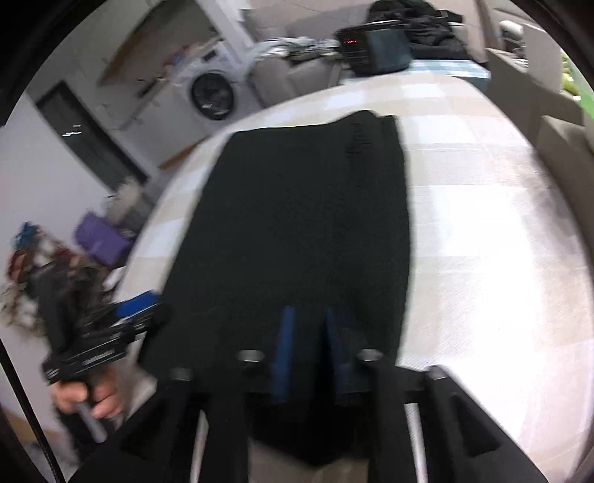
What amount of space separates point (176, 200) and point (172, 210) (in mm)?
32

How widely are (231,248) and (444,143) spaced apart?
281 mm

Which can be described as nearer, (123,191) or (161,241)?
(161,241)

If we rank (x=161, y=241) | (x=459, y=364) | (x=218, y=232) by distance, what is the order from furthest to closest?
(x=161, y=241) > (x=218, y=232) > (x=459, y=364)

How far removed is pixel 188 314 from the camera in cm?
21.4

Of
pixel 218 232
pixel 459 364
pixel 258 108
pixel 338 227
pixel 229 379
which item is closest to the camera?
pixel 229 379

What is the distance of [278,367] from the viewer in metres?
0.075

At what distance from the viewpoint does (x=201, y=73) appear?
56.54 inches

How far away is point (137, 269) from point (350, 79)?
1.033m

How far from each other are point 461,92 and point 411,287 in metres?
0.404

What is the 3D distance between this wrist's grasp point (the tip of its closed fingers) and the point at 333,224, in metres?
0.093

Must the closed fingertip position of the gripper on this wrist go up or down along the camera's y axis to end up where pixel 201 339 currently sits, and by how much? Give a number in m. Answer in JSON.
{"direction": "down", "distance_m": 0.043}

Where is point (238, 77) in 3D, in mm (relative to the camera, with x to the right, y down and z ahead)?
(-495, -1355, 1307)

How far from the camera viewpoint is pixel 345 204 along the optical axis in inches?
7.93

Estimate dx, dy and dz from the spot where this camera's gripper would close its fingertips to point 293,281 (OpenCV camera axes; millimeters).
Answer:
(-9, -15, 53)

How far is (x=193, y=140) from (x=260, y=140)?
8.428 ft

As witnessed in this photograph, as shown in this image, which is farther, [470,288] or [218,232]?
[218,232]

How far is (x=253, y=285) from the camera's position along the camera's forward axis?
0.658 feet

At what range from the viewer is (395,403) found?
53 millimetres

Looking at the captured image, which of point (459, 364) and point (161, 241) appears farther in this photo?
point (161, 241)

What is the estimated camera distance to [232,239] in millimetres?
244

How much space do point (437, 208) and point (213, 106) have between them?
2338 mm

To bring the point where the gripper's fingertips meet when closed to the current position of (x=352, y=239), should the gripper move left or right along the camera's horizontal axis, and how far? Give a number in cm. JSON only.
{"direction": "right", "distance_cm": 3.8}

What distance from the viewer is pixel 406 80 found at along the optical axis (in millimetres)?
355

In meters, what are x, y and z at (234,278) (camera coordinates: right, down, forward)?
(-0.067, 0.023, 0.215)

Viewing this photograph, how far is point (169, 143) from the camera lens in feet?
7.549

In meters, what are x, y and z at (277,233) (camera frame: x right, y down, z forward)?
(-0.024, -0.021, 0.220)
